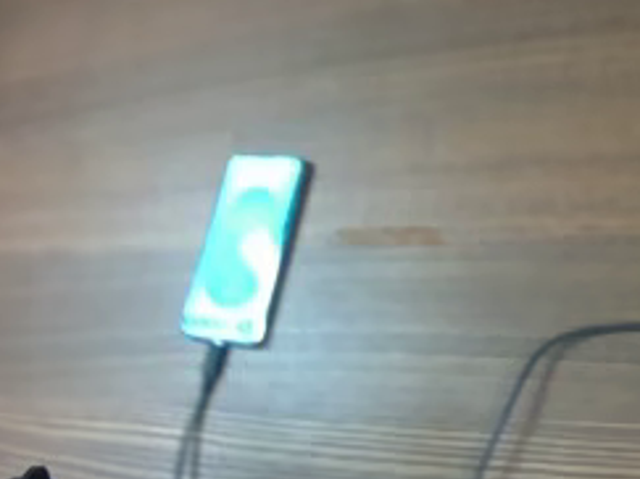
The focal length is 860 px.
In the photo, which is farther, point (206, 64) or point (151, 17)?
point (151, 17)

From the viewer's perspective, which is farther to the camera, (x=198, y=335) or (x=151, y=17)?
(x=151, y=17)

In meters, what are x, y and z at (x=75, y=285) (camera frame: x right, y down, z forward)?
(-0.190, 0.036, 0.727)

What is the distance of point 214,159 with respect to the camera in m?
0.704

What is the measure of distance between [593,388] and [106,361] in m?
0.371

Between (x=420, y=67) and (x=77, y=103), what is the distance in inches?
13.30

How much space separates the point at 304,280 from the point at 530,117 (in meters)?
0.197

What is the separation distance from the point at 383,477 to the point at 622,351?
0.551ft

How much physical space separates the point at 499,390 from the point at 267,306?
0.183 meters

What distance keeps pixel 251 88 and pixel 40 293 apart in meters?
0.238

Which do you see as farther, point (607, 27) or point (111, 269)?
point (111, 269)

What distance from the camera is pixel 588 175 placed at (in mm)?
539

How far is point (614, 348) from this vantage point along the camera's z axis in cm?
49.1

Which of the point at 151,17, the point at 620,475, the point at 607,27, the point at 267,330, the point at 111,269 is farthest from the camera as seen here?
the point at 151,17

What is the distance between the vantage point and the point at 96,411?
66.8 centimetres

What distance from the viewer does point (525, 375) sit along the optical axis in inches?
20.24

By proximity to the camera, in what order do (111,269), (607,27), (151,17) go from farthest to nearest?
(151,17) → (111,269) → (607,27)

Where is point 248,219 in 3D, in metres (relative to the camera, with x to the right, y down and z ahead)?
(-0.050, -0.015, 0.656)

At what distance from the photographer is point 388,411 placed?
0.551 m

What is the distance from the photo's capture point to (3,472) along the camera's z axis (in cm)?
69.0

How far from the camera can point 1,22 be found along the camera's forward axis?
917 millimetres

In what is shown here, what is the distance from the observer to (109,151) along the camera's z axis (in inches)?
30.21

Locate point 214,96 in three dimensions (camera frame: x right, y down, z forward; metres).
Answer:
(-0.084, -0.120, 0.731)
